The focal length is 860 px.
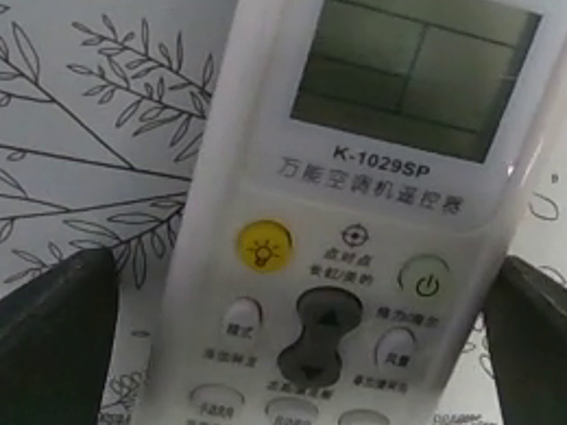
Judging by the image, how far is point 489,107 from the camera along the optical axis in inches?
4.71

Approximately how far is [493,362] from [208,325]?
0.047m

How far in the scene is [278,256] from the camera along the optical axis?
5.08 inches

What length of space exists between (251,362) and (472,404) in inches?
2.25

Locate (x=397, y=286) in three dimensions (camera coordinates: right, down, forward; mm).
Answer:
(18, 11, 133)

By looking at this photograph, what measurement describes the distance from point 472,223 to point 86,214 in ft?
0.213

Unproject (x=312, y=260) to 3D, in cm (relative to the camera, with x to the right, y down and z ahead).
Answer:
(0.4, 0.7, 13.0)

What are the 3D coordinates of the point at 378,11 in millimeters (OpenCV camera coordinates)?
(13, -27, 112)

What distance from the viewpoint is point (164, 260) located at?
0.153 m

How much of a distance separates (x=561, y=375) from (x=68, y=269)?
0.074 m

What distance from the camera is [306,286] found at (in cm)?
13.2

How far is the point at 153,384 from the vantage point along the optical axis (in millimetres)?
141

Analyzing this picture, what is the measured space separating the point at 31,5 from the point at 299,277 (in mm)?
58

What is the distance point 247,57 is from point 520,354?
0.058 metres

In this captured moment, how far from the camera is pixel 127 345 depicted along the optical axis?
0.161m

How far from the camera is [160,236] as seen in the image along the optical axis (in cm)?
15.0

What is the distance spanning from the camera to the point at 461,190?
4.94 inches

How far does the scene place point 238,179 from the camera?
0.403 ft
